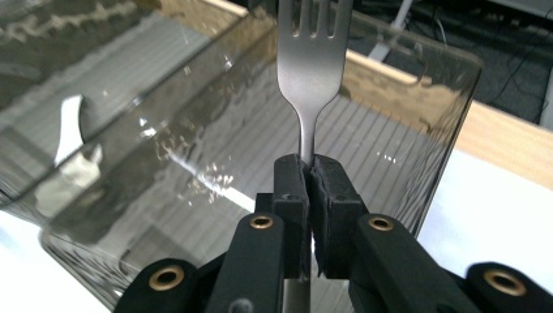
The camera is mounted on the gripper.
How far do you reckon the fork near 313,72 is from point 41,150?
~10.3 inches

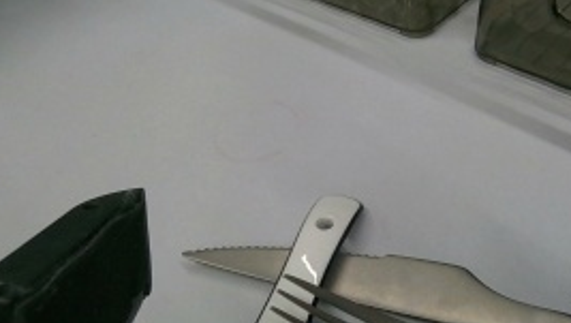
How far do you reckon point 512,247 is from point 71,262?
~5.3 inches

